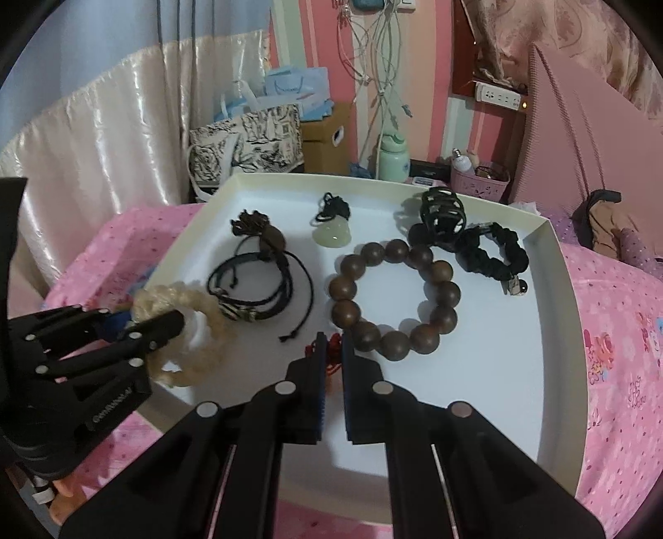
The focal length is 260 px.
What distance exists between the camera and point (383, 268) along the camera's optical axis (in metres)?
0.197

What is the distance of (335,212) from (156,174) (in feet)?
1.106

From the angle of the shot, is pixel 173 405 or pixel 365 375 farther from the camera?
pixel 173 405

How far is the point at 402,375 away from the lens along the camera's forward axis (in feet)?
0.482

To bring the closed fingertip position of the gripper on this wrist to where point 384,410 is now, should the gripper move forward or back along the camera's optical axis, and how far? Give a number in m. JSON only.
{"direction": "back", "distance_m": 0.064}

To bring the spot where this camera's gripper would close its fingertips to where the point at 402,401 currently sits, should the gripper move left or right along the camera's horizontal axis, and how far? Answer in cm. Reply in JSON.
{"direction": "right", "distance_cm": 1.9}

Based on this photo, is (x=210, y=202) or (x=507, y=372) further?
(x=210, y=202)

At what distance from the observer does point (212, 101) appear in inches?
18.88

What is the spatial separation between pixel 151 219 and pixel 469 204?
376 millimetres

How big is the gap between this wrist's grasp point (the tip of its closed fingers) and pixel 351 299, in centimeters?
4.7

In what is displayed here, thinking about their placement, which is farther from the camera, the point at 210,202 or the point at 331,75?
the point at 331,75

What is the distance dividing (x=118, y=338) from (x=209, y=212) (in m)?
0.159

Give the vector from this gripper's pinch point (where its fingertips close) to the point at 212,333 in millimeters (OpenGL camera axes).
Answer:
(-80, -3, -22)

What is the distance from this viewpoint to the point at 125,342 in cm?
9.7

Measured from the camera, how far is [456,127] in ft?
2.151

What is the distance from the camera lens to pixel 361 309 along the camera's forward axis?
0.178 meters

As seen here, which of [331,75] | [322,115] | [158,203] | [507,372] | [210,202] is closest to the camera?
[507,372]

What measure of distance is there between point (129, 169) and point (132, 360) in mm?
389

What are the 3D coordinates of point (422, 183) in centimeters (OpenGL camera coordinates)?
(29.1, 28.6, -75.9)

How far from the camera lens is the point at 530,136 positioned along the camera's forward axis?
1.557 feet

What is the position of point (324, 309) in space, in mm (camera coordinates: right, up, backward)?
(-5, -26, -180)

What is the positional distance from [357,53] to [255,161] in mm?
496

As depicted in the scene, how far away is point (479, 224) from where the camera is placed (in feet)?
0.657

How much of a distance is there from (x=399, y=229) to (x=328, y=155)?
1.581 feet

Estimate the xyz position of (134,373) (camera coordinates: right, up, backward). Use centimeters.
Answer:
(-8.6, -4.4, -7.9)

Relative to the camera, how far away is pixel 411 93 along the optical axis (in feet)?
2.005

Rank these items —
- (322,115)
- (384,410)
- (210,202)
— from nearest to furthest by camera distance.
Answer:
(384,410)
(210,202)
(322,115)
